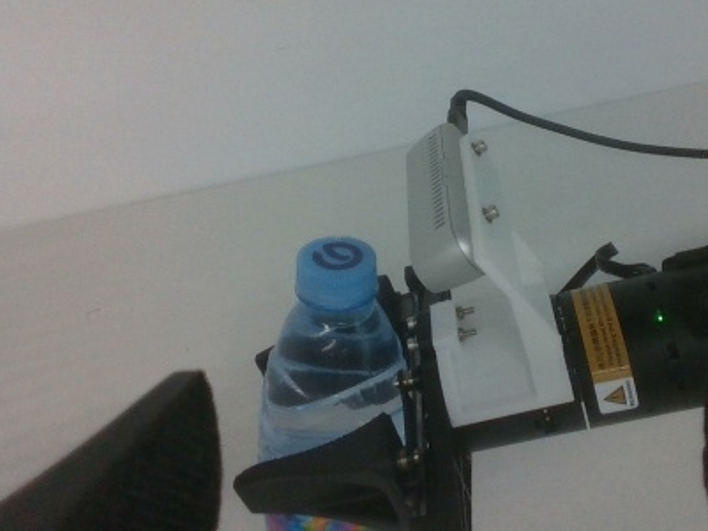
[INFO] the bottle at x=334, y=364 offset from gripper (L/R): left 4.7 cm
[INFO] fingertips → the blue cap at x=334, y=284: 19.7 cm
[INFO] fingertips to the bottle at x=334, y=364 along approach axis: 17.2 cm
